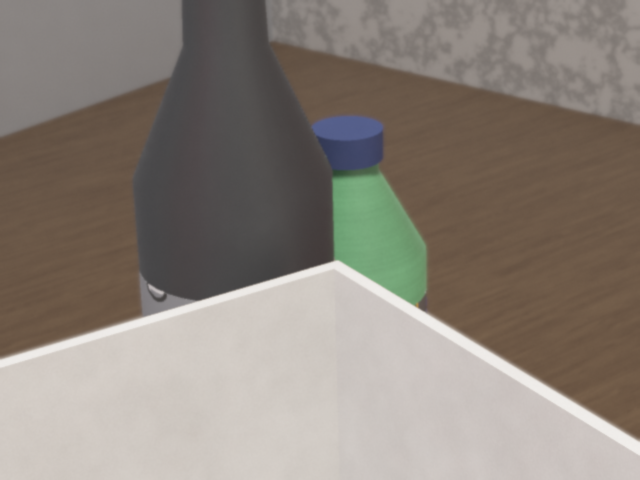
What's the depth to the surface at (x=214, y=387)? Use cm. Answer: 56.9 centimeters
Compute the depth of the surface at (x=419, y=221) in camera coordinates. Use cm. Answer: 327.2 centimeters
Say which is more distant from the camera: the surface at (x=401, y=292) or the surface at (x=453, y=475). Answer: the surface at (x=401, y=292)
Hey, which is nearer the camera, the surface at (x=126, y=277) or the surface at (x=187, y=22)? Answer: the surface at (x=187, y=22)
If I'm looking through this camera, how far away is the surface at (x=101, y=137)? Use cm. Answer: 377.2 centimeters
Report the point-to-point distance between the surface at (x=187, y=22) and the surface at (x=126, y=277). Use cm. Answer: 249.9 centimeters
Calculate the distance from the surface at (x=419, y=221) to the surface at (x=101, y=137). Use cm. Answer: 88.4 centimeters
